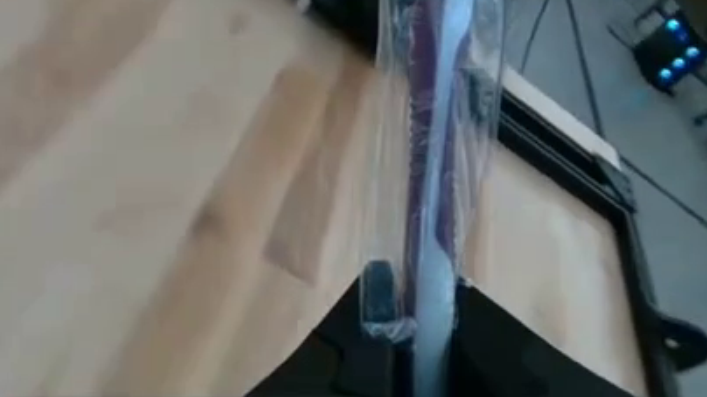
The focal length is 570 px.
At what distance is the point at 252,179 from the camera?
37.0 centimetres

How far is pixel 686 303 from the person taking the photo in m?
2.654

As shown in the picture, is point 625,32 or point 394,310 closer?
point 394,310

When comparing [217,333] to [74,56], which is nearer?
[217,333]

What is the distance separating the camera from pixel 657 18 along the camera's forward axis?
504.9 centimetres

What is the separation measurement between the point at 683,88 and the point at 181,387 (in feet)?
17.083

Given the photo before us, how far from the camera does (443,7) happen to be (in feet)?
0.233

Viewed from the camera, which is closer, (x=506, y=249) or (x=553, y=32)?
(x=506, y=249)

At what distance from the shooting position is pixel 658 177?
3.360m

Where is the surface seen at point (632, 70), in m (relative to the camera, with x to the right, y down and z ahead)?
(2.161, -0.989, 4.356)

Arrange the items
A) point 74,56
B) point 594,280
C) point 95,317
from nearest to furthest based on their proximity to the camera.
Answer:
point 95,317
point 74,56
point 594,280

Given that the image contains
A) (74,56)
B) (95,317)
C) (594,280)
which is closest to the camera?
(95,317)

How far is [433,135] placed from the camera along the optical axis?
0.073 m

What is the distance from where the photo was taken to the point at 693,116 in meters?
4.592

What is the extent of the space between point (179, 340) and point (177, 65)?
0.646 ft

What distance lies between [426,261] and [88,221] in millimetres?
257

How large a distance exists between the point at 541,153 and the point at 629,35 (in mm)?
4904

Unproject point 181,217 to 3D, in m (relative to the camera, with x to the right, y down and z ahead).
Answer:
(-0.098, 0.011, 0.322)

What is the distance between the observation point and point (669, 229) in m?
3.040

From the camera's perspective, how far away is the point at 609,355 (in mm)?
489

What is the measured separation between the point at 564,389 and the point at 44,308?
253 millimetres

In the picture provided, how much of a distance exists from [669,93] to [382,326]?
519.2cm

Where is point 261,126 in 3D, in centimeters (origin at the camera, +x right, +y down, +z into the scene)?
(-6.5, -5.1, 40.3)
